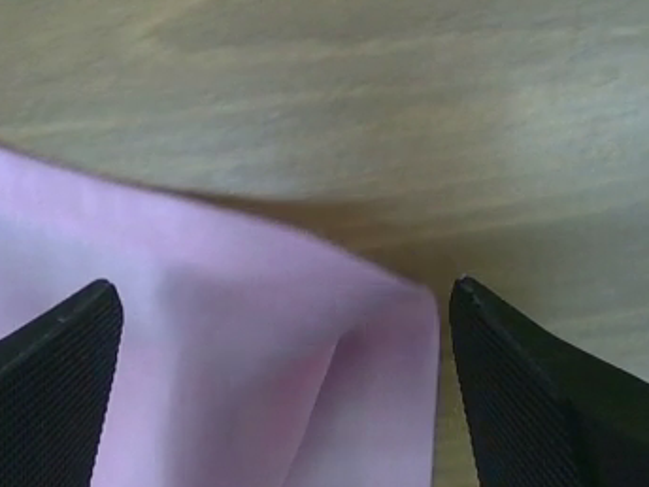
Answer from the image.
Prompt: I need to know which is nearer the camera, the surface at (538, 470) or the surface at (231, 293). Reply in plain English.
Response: Depth-wise, of the surface at (538, 470) and the surface at (231, 293), the nearer is the surface at (538, 470).

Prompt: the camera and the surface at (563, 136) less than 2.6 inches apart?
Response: no

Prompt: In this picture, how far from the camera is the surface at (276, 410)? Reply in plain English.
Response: The distance from the camera to the surface at (276, 410) is 7.2 inches.

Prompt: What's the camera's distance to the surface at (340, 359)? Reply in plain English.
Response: The distance between the lens and the surface at (340, 359) is 7.1 inches.

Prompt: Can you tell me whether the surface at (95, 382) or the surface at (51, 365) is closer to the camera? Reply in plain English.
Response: The nearer to the camera, of the surface at (95, 382) and the surface at (51, 365), is the surface at (51, 365).

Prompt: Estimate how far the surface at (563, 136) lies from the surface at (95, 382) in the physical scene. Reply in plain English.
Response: The surface at (563, 136) lies at a distance from the surface at (95, 382) of about 4.4 inches.

